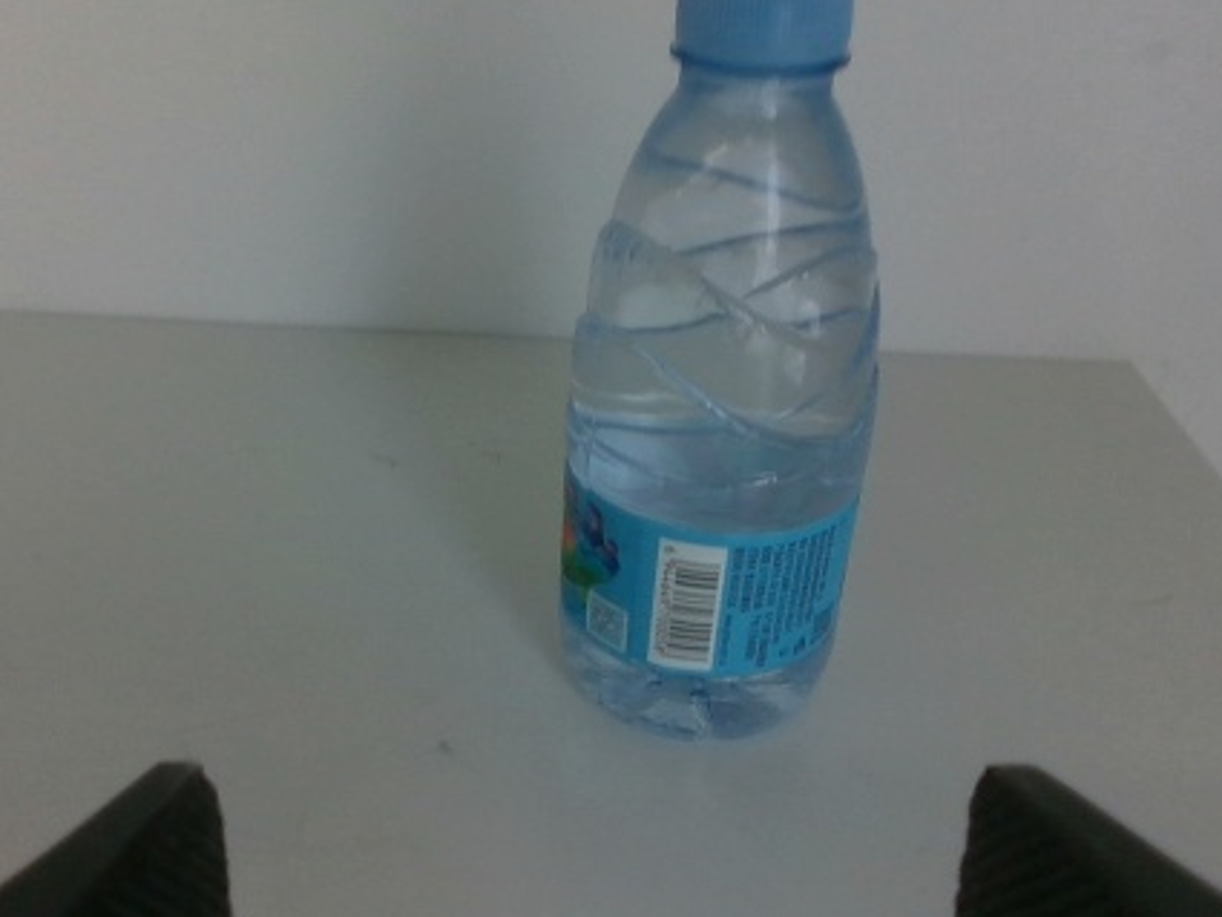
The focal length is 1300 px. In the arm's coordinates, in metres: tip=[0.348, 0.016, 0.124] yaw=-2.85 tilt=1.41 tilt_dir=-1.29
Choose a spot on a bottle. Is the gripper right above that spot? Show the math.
Bottle: at (731, 323)
Spot straight below the gripper: below the picture
Error right in the picture: about 0.032 m
Error up in the picture: about 0.144 m
Picture right, in the arm's axes = (cos(yaw), sin(yaw)) = (cos(-2.85), sin(-2.85)) = (-0.958, -0.287)
Picture up, in the arm's axes = (-sin(yaw), cos(yaw)) = (0.287, -0.958)
Move = error right * picture right + error up * picture up = 0.032 * (-0.958, -0.287) + 0.144 * (0.287, -0.958) = (0.011, -0.147) m
Target = tip + move = (0.348, 0.016) + (0.011, -0.147) = (0.359, -0.131) m
Distance to move = sqrt(0.011^2 + (-0.147)^2) = 0.147 m
Lined up (within 0.02 m)? 0.147 >= 0.02, so no
